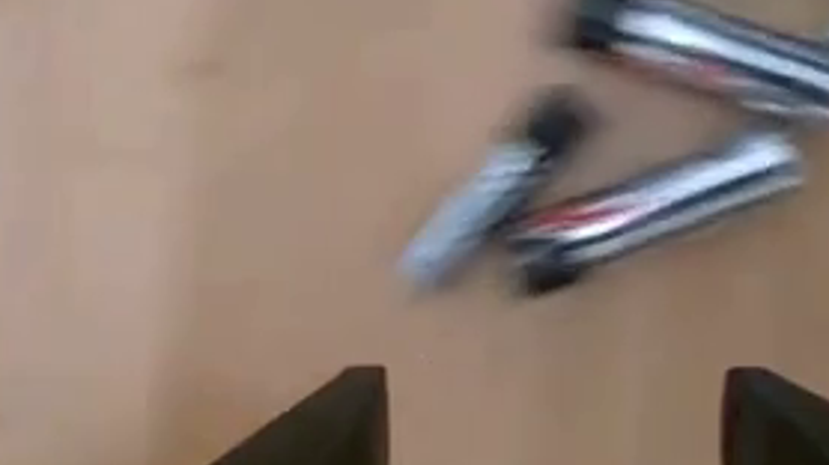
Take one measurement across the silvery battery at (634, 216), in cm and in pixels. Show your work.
True size ≈ 5.0 cm
Opposite edges: (514, 262), (799, 155)
Size in pixels = √((799 - 514)² + (262 - 155)²) = 304 px
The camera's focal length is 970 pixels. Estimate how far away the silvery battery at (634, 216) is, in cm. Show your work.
Depth = focal length · true size / size in pixels = 970 · 5.0 / 304 = 16.0 cm
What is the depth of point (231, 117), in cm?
18.3
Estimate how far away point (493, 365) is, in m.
0.18
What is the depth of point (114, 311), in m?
0.19
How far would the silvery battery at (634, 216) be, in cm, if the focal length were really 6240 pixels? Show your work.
Depth = focal length · true size / size in pixels = 6240 · 5.0 / 304 = 102.6 cm
